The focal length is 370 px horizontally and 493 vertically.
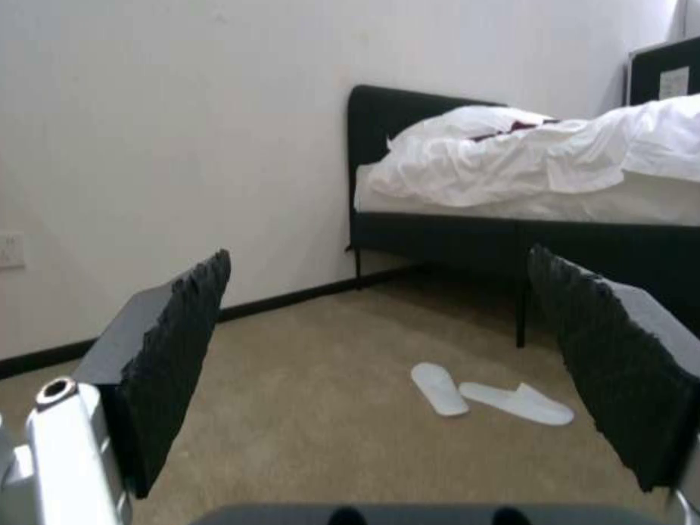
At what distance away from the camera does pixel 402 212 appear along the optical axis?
5.504 ft

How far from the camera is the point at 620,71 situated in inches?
142.46

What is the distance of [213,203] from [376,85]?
1029 mm

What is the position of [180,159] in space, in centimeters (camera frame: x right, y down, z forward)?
(-71.6, -32.7, 155.4)

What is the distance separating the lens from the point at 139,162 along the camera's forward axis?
147.0 centimetres

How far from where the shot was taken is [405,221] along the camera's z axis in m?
1.668

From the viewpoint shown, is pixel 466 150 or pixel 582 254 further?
pixel 466 150

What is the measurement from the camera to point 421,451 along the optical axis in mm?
816

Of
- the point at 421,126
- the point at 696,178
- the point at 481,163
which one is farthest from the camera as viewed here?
the point at 421,126

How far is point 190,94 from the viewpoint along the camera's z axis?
1.550 meters

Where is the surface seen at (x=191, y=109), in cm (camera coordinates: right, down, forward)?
(-67.3, -49.1, 155.8)

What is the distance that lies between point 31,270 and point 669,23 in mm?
5978

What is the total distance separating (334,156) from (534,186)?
1085mm

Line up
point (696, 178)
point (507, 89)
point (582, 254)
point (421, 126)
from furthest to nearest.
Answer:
point (507, 89) > point (421, 126) > point (582, 254) > point (696, 178)

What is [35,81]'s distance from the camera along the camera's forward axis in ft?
4.178

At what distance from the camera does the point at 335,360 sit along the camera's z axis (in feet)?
4.182

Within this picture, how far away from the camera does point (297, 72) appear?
180.0 cm

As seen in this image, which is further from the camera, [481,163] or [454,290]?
[454,290]

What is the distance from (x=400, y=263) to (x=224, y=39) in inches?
51.93

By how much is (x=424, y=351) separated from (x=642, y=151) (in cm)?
75.3

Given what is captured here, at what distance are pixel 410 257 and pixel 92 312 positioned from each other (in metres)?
1.319

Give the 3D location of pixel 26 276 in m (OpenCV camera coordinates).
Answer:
(-1.153, 0.038, 1.305)
